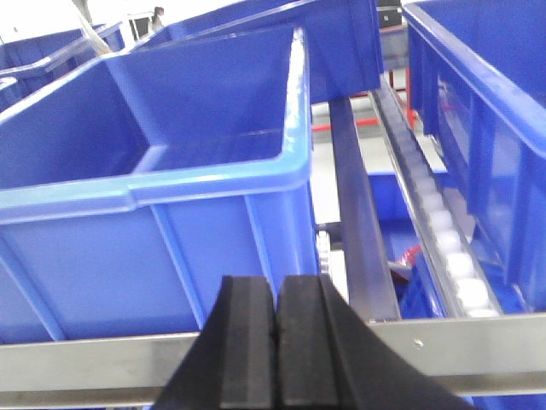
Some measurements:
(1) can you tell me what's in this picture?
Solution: it shows big blue plastic bins on a metal rack with rollers, with dark gripper fingers at the bottom of the view.
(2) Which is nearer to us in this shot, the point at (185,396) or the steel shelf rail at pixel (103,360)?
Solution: the point at (185,396)
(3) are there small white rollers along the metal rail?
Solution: yes, there's a row of small white rollers along it.
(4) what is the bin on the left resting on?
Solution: a metal rack with rails
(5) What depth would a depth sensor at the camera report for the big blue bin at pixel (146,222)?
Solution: 31.0 cm
